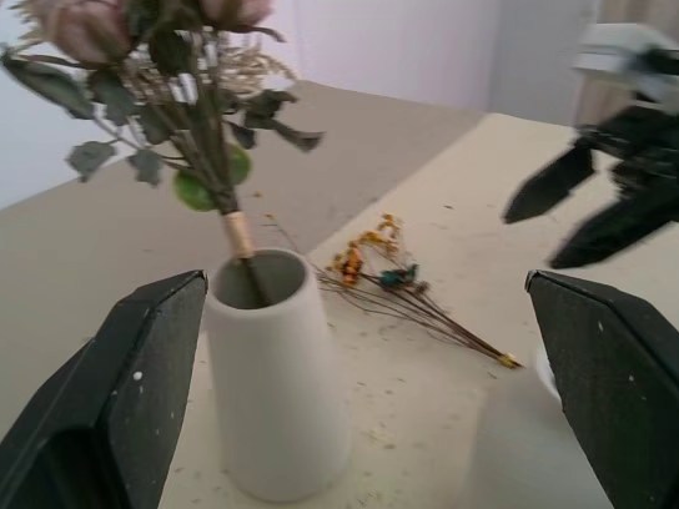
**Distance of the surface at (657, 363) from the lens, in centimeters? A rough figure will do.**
7 cm

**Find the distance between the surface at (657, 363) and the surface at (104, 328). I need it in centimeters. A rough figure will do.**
8 cm

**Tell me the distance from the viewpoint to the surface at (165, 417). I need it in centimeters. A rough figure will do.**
8 cm

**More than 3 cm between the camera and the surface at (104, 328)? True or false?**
True

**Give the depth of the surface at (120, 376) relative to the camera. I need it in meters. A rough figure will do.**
0.06 m

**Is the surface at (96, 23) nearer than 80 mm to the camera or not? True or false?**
False

